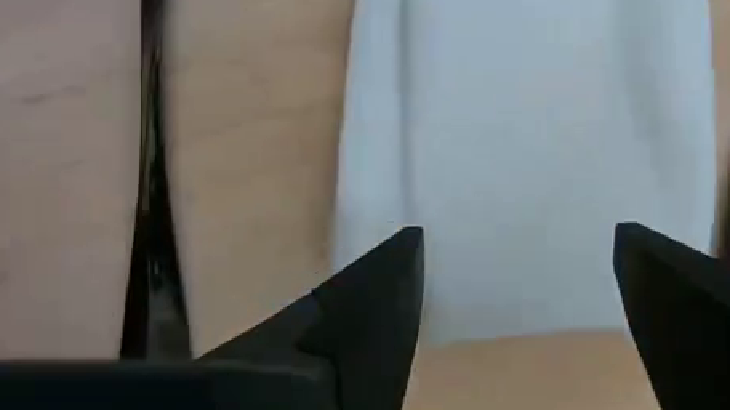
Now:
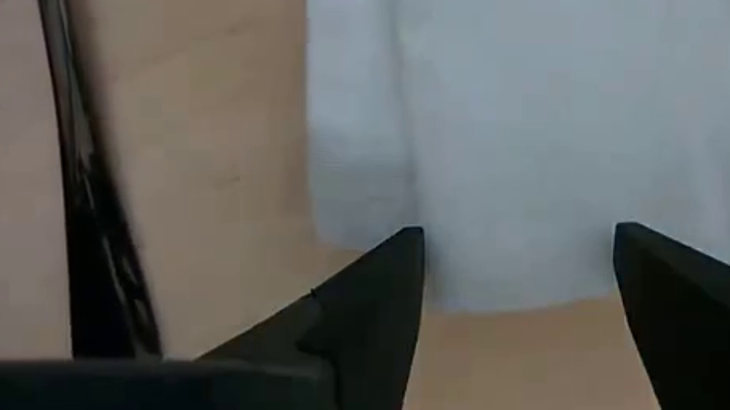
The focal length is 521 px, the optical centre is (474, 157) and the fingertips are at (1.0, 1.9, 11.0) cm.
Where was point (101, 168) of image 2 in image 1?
[163, 200]
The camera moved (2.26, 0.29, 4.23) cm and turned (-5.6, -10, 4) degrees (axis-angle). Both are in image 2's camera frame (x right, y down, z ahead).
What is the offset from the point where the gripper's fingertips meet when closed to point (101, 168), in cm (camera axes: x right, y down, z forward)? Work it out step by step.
Same point in image 1: (163, 200)
Lens distortion: small
Without the rotation = (163, 200) rotated by (5.6, 10, -4) degrees = (278, 164)
Shift in x = 278 - 101 = 177 px
Pixels from centre = 278 - 474 = -196 px
Depth = (focal length * move right - pixels from centre * move ahead) / shift = (521 * 2.26 - (-196) * 4.23) / 177 = (1177.46 - (-829.08)) / 177 = 2006.54 / 177 = 11.3 cm
Right of the camera = (x - centre x) * depth / focal length = (101 - 474) * 11.3 / 521 = -8.1 cm
Down from the camera = (y - centre y) * depth / focal length = (168 - 157) * 11.3 / 521 = 0.2 cm
From the fingertips = (right, down, depth) - fingertips = (-8.1, 0.2, 11.3) - (1.0, 1.9, 11.0) = (-9.1, -1.7, 0.3) cm
Between the fingers? no
